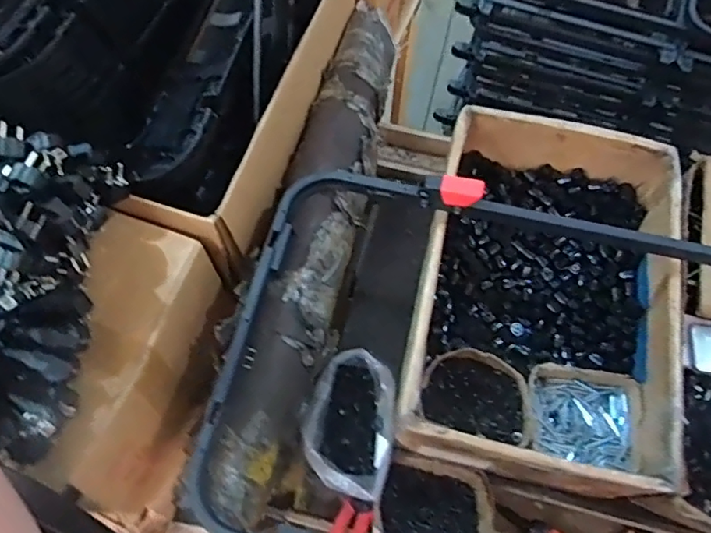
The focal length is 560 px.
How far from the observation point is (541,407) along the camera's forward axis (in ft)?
2.759

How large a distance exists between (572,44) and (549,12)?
4.03 inches

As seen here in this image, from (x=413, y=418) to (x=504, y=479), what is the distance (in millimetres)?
228

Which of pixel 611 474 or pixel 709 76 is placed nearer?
pixel 611 474

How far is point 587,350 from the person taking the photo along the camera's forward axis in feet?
2.817

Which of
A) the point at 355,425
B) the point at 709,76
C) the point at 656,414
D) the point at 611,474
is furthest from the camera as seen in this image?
the point at 709,76

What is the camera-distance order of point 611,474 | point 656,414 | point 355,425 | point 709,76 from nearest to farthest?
1. point 611,474
2. point 656,414
3. point 355,425
4. point 709,76

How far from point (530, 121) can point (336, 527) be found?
67.7 cm

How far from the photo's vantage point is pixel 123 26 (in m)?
0.751

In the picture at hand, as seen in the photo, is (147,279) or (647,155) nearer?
(147,279)

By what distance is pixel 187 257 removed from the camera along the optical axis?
706 millimetres

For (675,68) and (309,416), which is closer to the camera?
(309,416)

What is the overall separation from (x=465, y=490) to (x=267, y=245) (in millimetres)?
464

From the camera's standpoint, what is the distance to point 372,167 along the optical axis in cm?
84.6

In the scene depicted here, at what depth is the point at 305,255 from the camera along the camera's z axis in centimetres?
76.2

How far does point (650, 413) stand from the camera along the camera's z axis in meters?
0.751

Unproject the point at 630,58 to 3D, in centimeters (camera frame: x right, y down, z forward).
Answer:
(69.5, -52.5, 141.3)

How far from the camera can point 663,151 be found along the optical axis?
0.857 m

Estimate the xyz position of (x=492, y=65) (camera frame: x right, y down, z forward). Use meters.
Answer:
(0.384, -0.566, 1.568)

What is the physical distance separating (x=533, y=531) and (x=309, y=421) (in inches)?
14.49

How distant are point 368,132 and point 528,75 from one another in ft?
2.909

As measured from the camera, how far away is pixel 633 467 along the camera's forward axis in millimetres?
781

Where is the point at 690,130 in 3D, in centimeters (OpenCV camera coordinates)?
(91.0, -37.0, 151.8)
